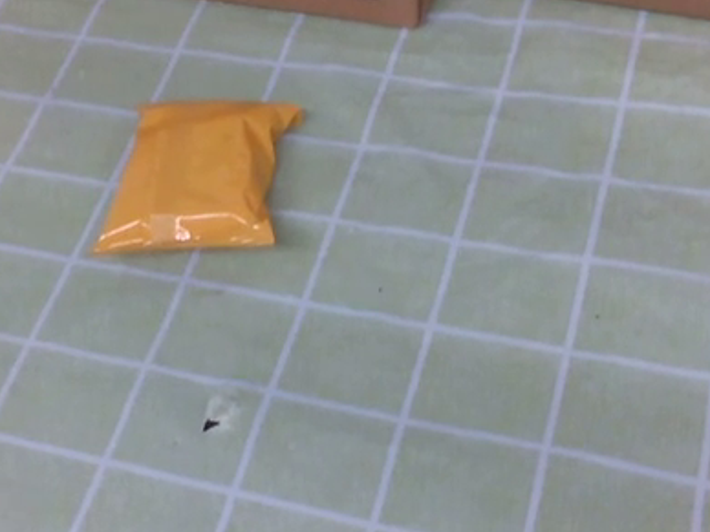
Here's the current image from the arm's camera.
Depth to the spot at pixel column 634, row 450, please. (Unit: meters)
0.370 m

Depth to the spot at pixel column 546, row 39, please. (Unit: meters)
0.491 m

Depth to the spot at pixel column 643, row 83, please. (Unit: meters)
0.471 m

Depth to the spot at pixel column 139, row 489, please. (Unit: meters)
0.372 m

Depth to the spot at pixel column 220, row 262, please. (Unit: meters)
0.429 m

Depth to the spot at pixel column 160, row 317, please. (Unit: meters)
0.416 m

